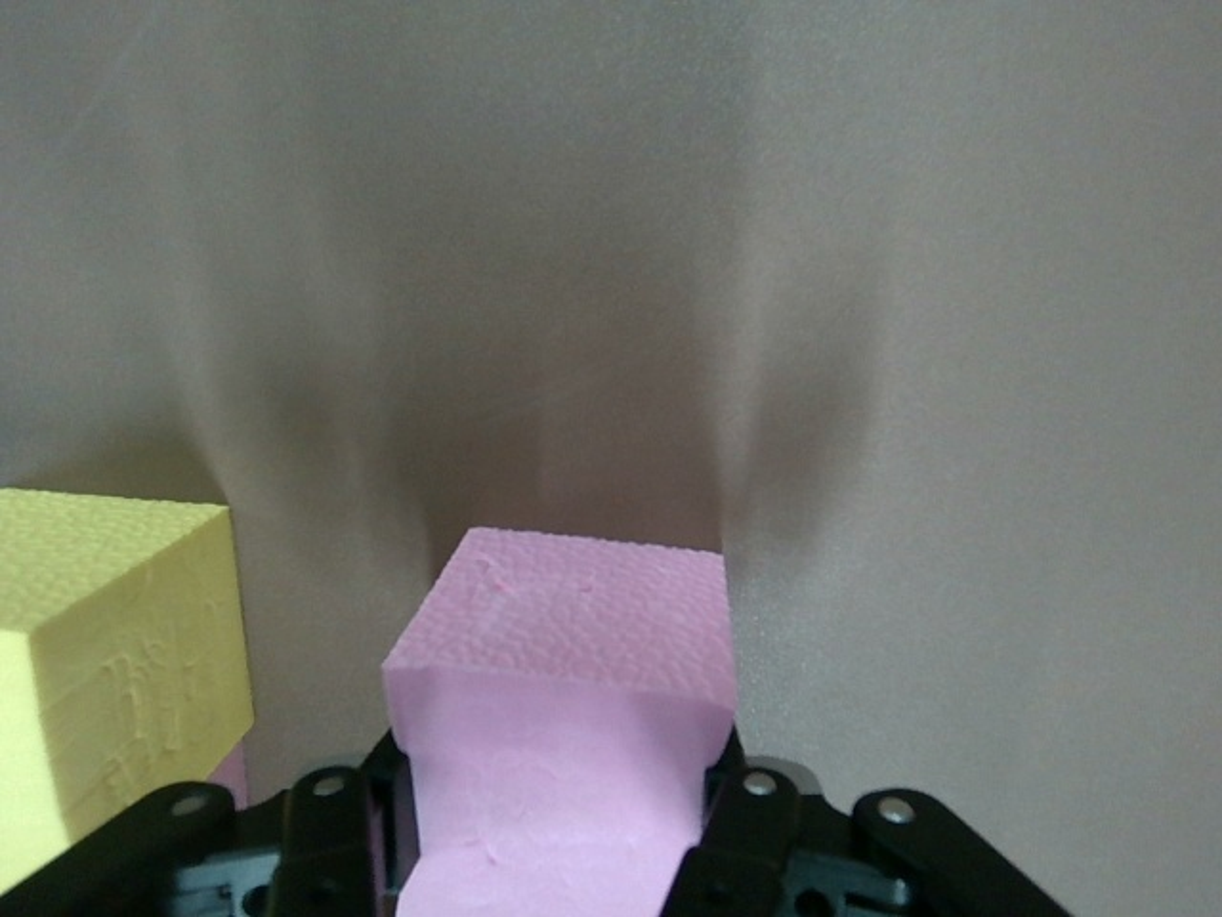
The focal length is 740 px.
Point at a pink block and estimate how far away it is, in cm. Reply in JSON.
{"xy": [562, 698], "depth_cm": 12.0}
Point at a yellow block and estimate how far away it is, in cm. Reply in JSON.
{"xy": [125, 682], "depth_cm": 14.8}
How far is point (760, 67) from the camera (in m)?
0.14
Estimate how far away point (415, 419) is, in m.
0.17
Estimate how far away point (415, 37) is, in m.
0.14
